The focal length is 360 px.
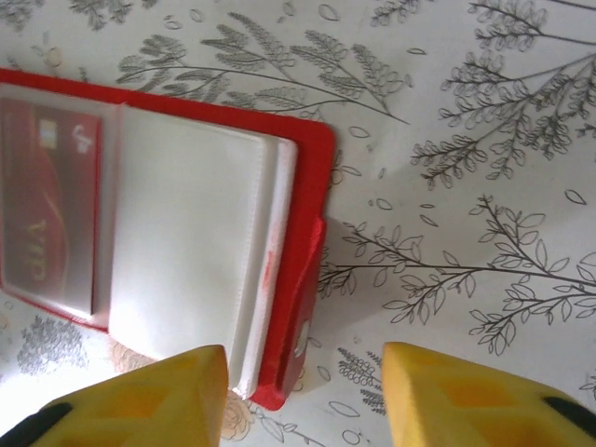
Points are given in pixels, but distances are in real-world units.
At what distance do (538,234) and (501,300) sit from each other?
0.022 m

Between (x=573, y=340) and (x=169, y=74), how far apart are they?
0.511ft

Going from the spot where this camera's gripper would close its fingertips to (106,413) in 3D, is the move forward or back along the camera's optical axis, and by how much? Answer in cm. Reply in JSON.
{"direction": "back", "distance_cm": 2.8}

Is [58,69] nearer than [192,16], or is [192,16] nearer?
[192,16]

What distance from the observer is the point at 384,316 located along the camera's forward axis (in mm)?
120

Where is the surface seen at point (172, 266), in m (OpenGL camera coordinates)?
(-0.050, -0.017, -0.143)

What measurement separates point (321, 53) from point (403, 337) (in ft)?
0.309

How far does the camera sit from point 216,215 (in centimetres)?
13.2

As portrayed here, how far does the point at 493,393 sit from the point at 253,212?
85 millimetres

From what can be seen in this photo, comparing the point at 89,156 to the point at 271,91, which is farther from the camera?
the point at 89,156

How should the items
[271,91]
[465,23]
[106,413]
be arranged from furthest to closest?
[271,91] > [465,23] > [106,413]

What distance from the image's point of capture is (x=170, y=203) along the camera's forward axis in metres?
0.140

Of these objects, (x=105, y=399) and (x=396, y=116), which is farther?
(x=396, y=116)

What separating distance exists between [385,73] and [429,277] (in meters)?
0.063

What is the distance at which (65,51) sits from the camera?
0.487ft

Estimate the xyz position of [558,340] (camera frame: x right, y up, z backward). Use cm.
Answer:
(7.4, -3.3, -10.3)

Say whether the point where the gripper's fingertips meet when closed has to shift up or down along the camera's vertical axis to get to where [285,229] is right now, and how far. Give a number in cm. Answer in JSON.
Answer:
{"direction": "up", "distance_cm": 3.3}

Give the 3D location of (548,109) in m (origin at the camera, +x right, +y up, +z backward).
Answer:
(0.065, 0.030, -0.094)

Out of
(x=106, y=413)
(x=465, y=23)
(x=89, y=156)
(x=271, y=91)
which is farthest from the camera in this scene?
(x=89, y=156)

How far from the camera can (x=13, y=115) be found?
0.153 m

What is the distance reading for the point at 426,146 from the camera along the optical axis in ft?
0.349

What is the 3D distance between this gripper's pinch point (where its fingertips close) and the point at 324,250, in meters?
0.040

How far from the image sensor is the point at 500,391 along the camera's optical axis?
0.221 ft

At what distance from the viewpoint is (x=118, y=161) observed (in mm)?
143

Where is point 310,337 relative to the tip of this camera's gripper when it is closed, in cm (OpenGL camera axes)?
(0.2, -0.6, -3.8)

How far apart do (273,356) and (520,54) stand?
12.1 cm

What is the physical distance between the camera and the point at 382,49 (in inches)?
4.17
